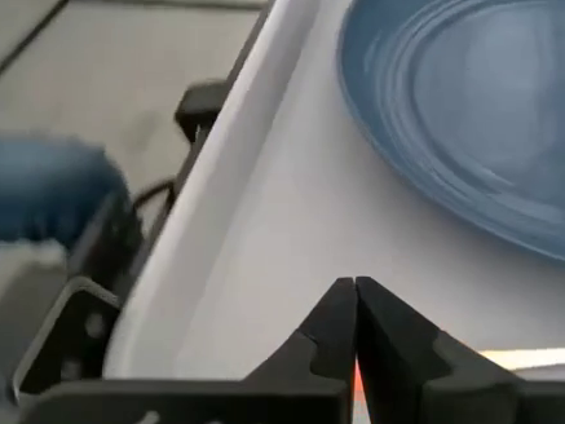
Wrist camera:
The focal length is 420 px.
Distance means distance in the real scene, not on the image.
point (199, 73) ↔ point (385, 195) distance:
152 centimeters
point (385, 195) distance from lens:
21 centimeters
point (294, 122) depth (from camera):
25 centimeters
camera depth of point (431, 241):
19 centimeters
